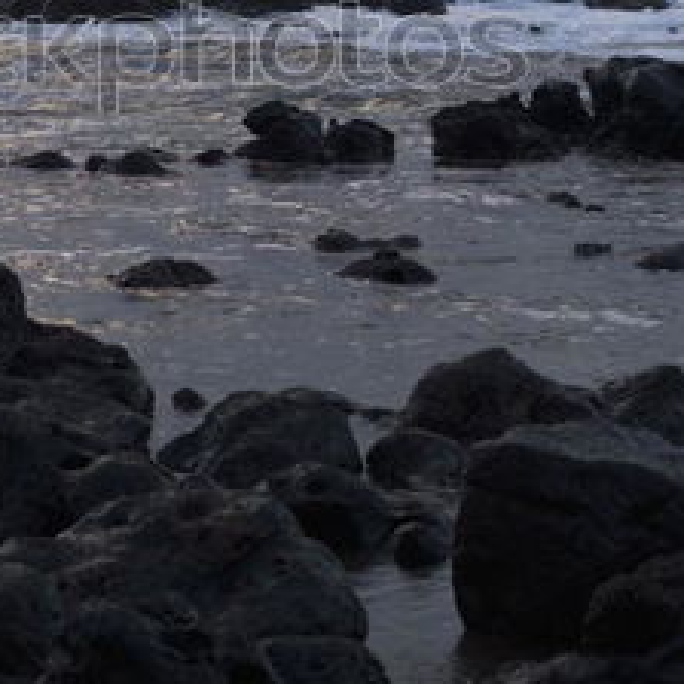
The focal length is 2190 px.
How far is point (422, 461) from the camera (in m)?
8.492
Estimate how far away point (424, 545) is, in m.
7.441
